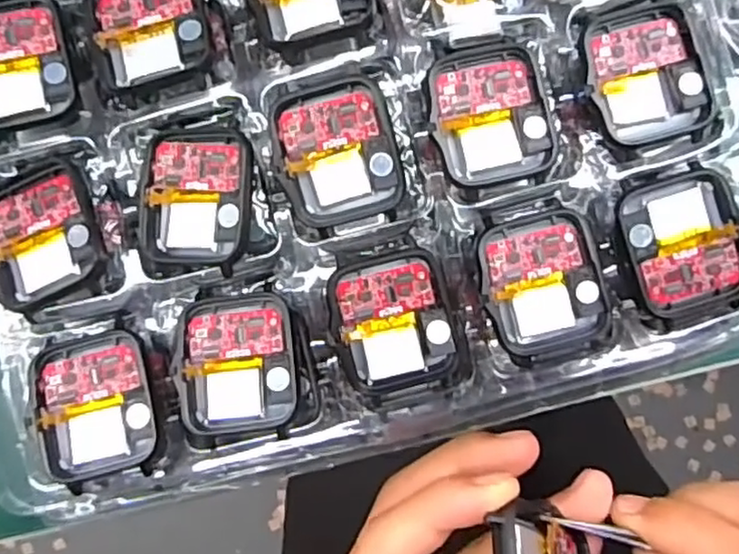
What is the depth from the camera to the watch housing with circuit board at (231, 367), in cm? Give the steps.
Edges: (238, 300), (238, 436)
True size across the line of sight ~ 4.4 cm
Size in pixels = 436 - 300 = 136 px
Focal length ~ 680 px
Distance from the camera = focal length * true size / size in pixels = 680 * 4.4 / 136 = 22.0 cm
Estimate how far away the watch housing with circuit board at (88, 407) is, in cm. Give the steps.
Edges: (76, 342), (107, 476)
True size across the line of sight ~ 4.3 cm
Size in pixels = sqrt((107 - 76)**2 + (476 - 342)**2) = 138 px
Distance from the camera = focal length * true size / size in pixels = 680 * 4.3 / 138 = 21.2 cm
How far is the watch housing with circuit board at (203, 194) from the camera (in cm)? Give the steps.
Edges: (195, 132), (195, 268)
True size across the line of sight ~ 4.3 cm
Size in pixels = 268 - 132 = 136 px
Distance from the camera = focal length * true size / size in pixels = 680 * 4.3 / 136 = 21.5 cm
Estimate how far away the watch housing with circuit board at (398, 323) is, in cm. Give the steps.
Edges: (372, 260), (413, 387)
True size across the line of sight ~ 4.2 cm
Size in pixels = sqrt((413 - 372)**2 + (387 - 260)**2) = 133 px
Distance from the camera = focal length * true size / size in pixels = 680 * 4.2 / 133 = 21.5 cm
